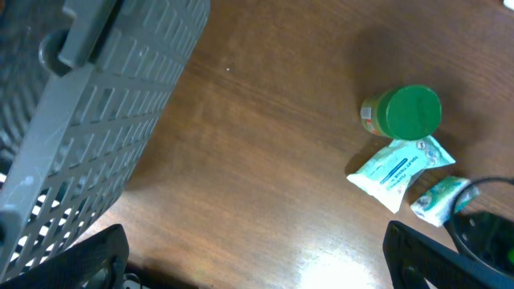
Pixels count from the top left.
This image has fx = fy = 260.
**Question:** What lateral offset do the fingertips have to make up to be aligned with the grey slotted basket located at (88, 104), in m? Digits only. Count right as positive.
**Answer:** -0.109

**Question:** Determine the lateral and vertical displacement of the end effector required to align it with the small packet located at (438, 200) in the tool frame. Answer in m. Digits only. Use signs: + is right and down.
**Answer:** 0.259, 0.163

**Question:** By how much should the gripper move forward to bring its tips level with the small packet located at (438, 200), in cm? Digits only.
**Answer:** 23.0

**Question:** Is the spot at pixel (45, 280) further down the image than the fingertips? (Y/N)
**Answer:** Y

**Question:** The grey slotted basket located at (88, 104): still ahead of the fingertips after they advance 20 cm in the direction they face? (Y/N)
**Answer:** N

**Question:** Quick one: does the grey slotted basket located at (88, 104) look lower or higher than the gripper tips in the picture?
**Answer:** higher

